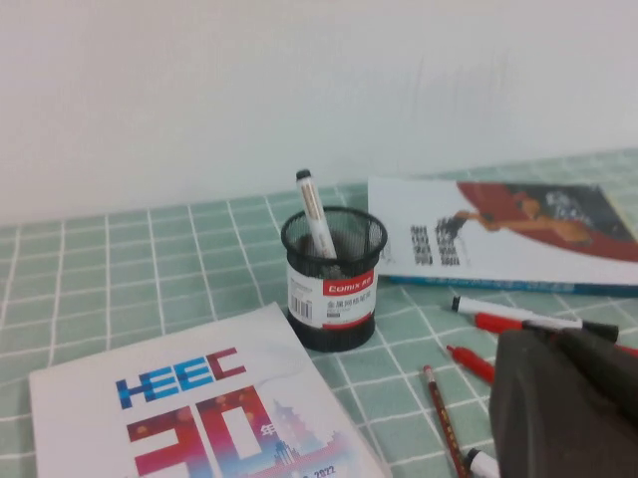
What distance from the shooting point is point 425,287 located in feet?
2.06

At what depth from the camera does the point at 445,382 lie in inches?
20.09

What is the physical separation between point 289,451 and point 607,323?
1.107 feet

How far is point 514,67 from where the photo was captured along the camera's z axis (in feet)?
2.53

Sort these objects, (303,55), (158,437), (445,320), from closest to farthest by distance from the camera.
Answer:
(158,437) → (445,320) → (303,55)

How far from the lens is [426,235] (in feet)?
2.19

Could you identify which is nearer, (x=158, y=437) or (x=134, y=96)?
(x=158, y=437)

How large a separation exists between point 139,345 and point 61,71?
31.3cm

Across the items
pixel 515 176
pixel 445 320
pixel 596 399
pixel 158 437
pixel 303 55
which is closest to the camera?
pixel 596 399

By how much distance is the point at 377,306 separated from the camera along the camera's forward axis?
0.60 metres

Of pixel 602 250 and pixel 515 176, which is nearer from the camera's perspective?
pixel 602 250

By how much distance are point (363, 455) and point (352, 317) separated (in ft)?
0.43

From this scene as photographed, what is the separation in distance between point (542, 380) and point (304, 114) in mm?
670

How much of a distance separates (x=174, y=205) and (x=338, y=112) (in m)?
0.23

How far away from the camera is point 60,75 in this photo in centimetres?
63.8

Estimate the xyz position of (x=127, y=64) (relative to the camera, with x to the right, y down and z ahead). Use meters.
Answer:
(-0.198, -0.195, 0.649)

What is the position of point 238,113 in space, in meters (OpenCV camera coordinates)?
(-0.087, -0.158, 0.711)

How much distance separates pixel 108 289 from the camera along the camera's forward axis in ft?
2.01

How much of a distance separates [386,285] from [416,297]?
3.5 centimetres

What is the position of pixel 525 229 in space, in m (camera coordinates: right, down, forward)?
(0.240, -0.020, 0.685)

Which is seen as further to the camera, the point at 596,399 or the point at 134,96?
the point at 134,96

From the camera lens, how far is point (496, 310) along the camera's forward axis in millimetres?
574

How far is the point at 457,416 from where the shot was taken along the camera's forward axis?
47.9 cm
